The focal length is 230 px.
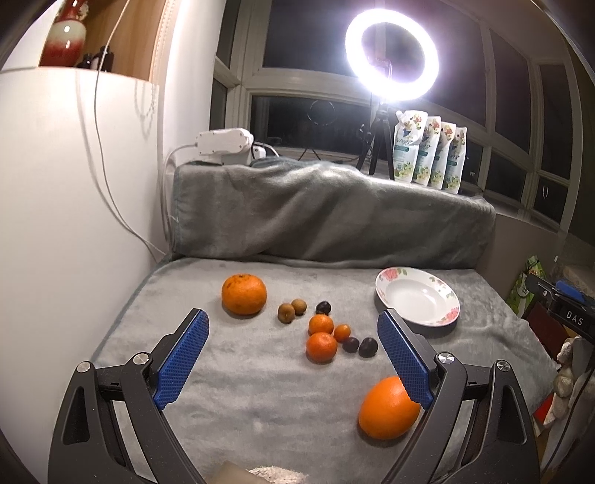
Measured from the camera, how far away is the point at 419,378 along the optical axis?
0.064 meters

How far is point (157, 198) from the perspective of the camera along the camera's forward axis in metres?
0.432

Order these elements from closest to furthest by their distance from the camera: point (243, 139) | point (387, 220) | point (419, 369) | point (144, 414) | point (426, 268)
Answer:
point (144, 414) → point (419, 369) → point (243, 139) → point (387, 220) → point (426, 268)

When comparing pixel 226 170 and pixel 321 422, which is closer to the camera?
pixel 321 422

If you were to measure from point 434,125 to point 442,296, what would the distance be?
512 millimetres

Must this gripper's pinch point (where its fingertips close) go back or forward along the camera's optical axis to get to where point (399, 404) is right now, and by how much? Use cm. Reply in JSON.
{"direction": "forward", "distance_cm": 3.4}

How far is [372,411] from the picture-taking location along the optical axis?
17.4 cm

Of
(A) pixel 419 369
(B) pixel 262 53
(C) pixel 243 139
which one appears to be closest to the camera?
(A) pixel 419 369

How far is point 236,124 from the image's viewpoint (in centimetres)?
102.3

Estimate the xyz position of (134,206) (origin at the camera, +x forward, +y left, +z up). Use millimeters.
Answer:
(350, 299, 77)

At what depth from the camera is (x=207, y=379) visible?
0.762 feet

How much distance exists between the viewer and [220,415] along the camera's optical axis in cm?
19.1

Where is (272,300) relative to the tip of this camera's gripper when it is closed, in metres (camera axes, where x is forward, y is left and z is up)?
(0.257, 0.035, -0.056)

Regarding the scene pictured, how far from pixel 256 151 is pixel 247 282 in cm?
26.3

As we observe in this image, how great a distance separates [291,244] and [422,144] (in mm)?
520

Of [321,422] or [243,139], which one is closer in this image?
[321,422]

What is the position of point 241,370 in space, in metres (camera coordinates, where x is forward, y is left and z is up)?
(0.253, 0.065, -0.155)

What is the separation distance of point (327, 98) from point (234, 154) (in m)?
0.899

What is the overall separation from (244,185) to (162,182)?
194mm

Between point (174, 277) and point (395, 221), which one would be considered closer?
point (174, 277)

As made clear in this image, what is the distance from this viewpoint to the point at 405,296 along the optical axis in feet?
1.340

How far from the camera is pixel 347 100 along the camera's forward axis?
1016mm

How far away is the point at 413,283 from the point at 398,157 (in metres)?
0.389

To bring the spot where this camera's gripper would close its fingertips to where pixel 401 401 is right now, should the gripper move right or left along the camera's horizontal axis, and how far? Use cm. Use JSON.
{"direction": "right", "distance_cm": 10.5}

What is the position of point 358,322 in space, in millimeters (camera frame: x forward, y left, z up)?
(352, -108, -123)

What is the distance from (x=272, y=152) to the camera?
1.502 feet

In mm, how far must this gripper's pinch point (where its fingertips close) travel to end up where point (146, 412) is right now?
98
